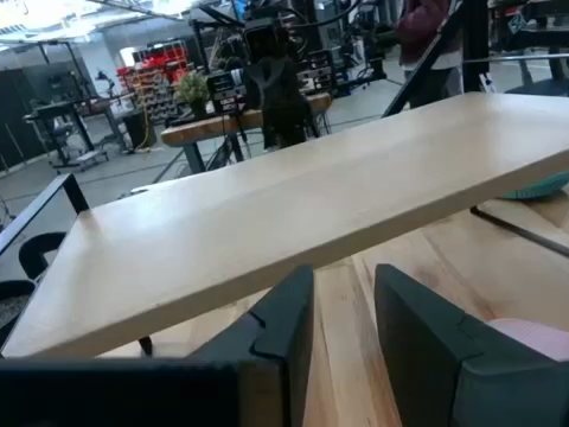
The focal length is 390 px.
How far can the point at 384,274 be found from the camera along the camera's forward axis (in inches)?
3.74

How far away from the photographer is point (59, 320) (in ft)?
0.54

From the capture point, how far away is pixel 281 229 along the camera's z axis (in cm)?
19.5

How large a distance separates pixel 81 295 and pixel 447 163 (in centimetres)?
20.6

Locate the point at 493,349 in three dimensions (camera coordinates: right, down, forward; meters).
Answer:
(0.033, 0.022, 0.058)

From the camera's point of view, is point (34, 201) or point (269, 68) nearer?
point (34, 201)

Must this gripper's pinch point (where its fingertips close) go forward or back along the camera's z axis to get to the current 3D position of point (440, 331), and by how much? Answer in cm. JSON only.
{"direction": "back", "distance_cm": 4.3}

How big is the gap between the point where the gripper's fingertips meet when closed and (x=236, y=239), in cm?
9.8

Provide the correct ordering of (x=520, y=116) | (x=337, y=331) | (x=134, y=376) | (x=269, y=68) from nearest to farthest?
(x=134, y=376)
(x=520, y=116)
(x=337, y=331)
(x=269, y=68)

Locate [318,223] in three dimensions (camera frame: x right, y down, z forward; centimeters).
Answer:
(1.7, 0.5, 18.9)

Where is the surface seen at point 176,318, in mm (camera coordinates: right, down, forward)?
(-43, 42, 156)

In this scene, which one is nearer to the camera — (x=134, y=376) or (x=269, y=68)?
(x=134, y=376)

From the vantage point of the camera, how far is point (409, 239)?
45.4cm

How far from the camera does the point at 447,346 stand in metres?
0.06

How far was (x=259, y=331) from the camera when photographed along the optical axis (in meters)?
0.07

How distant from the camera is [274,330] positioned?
0.07 m

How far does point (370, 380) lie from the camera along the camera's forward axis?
0.28 m

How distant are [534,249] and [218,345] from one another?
1.346 feet

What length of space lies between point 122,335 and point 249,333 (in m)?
0.11

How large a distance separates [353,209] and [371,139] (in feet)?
0.44

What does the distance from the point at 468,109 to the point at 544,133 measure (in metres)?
0.10

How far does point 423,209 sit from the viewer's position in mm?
178

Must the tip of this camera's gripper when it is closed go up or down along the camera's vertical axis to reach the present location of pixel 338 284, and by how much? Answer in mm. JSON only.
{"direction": "down", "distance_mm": 56}

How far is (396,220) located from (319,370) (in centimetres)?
17.8

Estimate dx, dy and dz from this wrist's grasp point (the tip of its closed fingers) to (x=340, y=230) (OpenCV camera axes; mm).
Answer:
(7, -12, 68)

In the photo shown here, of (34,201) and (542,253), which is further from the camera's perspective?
(542,253)

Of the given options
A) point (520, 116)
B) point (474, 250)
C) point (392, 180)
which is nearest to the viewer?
point (392, 180)
